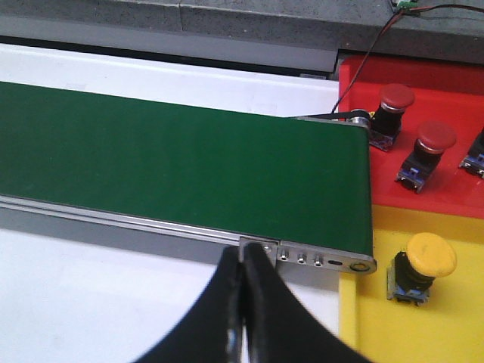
> 22 millimeters wide hole, the yellow cap pass or not
no
